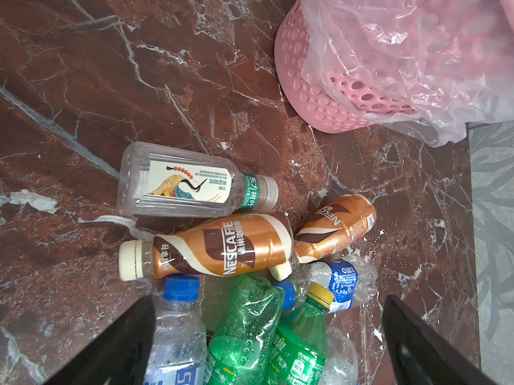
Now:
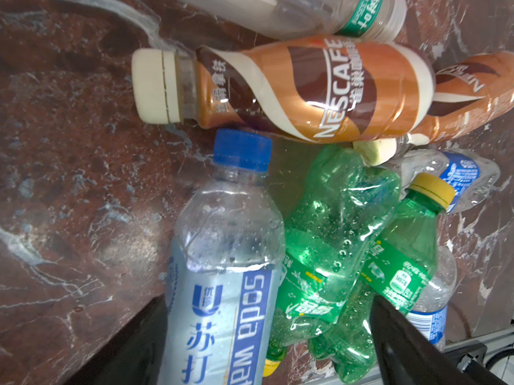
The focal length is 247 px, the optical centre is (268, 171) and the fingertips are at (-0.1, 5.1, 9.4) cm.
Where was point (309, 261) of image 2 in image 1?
[225, 359]
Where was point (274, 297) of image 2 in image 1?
out of view
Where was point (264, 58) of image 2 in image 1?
[189, 237]
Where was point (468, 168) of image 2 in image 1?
[348, 273]
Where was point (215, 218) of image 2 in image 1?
[159, 335]
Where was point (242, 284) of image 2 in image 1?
[175, 380]
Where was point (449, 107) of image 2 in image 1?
[321, 236]
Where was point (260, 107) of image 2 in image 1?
[188, 263]
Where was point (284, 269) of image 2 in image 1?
[209, 367]
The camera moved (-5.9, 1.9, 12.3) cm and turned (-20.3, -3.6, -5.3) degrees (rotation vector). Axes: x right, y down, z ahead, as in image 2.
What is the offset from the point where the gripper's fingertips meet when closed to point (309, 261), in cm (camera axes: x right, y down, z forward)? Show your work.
In image 1: (225, 359)
Lens distortion: small
With the camera's turn undone = (225, 359) rotated by (20.3, 3.6, 5.3) degrees = (236, 242)
Disparity in x = 236 - 309 = -73 px
Pixels from centre = 236 - 268 = -32 px
Depth = (focal length · move right - pixels from centre · move ahead) / disparity = (247 · (-5.9) - (-32) · 12.3) / (-73) = (-1457.3 - (-393.6)) / (-73) = -1063.7 / (-73) = 14.6 cm
Right of the camera ≈ 2.5 cm
Down from the camera ≈ 5.1 cm
Offset = (right, down, depth) - fingertips = (2.5, 5.1, 14.6) - (-0.1, 5.1, 9.4) = (2.6, 0.0, 5.2) cm
Between the fingers? no
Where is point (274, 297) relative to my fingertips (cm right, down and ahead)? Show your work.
In image 1: out of view, so can't triangulate
Depth by eye ≈ 13.5 cm
Right of the camera ≈ 0.3 cm
Down from the camera ≈ 6.5 cm
Offset = (right, down, depth) - fingertips = (0.3, 6.5, 13.5) - (-0.1, 5.1, 9.4) = (0.4, 1.4, 4.1) cm
Between the fingers? no
